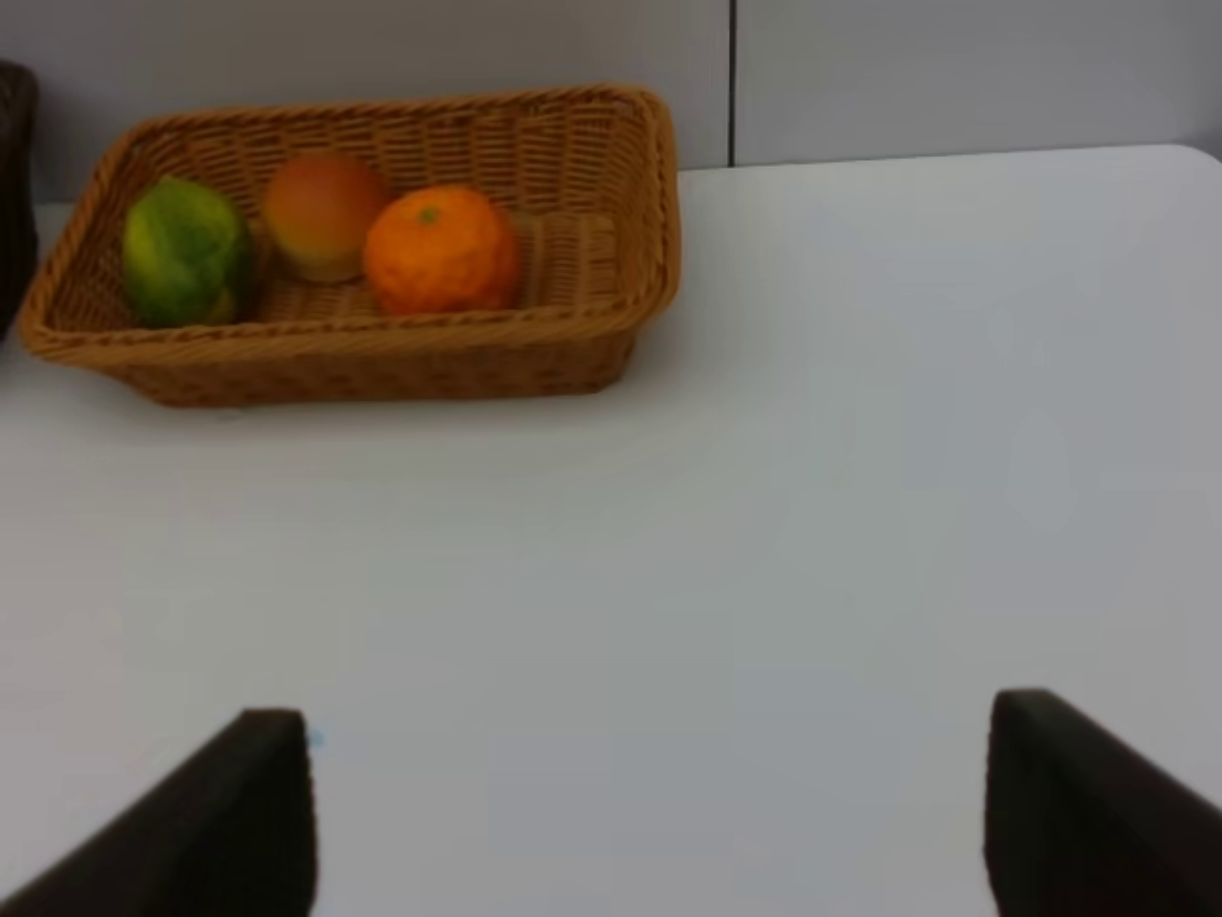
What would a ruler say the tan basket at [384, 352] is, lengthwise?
29.8 cm.
